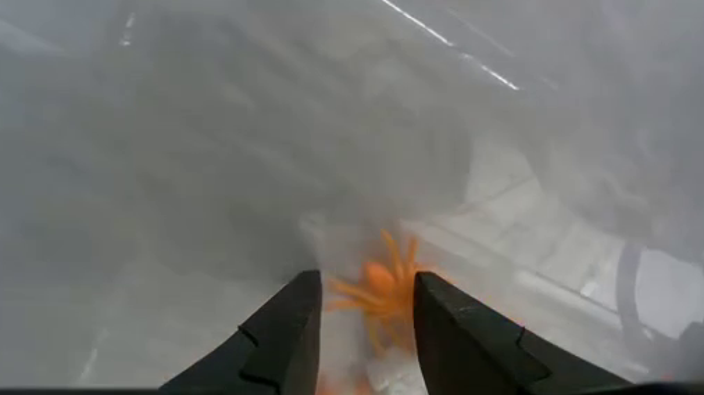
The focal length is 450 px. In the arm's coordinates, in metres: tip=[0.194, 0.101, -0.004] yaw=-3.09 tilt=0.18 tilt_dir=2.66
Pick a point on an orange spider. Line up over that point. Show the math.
Orange spider: at (381, 297)
Going straight down, the gripper lands at: (376, 293)
Offset right in the picture ≈ 0.001 m
Offset up in the picture ≈ -0.002 m
Picture right, in the arm's axes = (cos(yaw), sin(yaw)) = (cos(-3.09), sin(-3.09)) = (-0.999, -0.052)
Picture up, in the arm's axes = (-sin(yaw), cos(yaw)) = (0.052, -0.999)
Move = offset right × picture right + offset up × picture up = 0.001 × (-0.999, -0.052) + (-0.002) × (0.052, -0.999) = (-0.001, 0.002) m
New position = tip + move = (0.194, 0.101) + (-0.001, 0.002) = (0.193, 0.103) m
Distance to move = √((-0.001)² + 0.002²) = 0.002 m
Lined up already (within 0.02 m)? 0.002 < 0.02, so yes
